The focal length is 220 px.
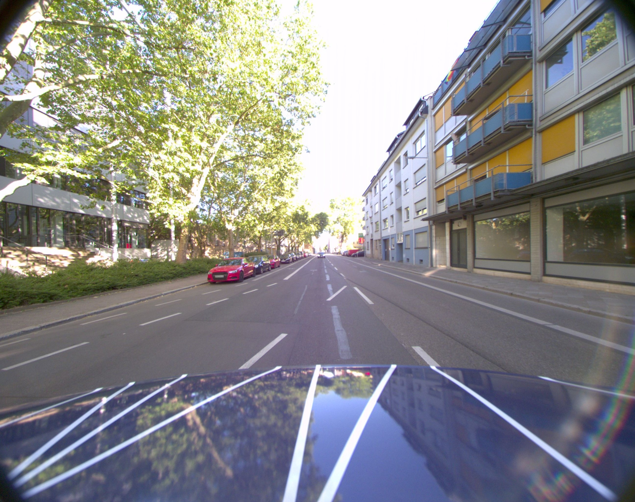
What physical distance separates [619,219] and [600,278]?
10.3 m

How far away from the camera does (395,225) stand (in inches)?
1029

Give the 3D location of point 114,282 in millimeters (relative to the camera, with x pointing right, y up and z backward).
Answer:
(-8871, -1277, -9687)

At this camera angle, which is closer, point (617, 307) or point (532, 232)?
point (617, 307)

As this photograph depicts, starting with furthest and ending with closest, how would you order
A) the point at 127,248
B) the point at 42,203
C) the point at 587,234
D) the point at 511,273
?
the point at 127,248, the point at 42,203, the point at 587,234, the point at 511,273

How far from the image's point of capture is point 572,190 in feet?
24.9

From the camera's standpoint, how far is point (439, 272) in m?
14.6

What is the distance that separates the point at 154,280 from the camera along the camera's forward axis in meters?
11.6

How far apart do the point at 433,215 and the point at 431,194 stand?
1.70 meters

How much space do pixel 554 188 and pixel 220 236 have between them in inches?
2176

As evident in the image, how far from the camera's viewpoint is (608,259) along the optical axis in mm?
12720

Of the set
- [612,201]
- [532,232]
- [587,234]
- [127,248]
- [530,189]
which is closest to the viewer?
[612,201]

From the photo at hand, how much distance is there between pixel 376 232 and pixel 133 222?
3219 cm

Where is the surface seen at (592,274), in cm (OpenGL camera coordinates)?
(891, -68, -725)

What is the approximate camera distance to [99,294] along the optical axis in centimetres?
885

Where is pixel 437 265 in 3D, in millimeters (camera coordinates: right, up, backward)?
(9049, -910, -16919)

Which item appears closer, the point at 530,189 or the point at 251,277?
the point at 530,189

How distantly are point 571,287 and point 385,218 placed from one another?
919 inches

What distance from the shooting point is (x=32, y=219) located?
16.8 meters

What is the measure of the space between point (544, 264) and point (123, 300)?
16.5 meters

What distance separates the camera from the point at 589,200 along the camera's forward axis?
23.9 ft

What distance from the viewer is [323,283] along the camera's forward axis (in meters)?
11.7

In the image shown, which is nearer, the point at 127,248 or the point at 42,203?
the point at 42,203
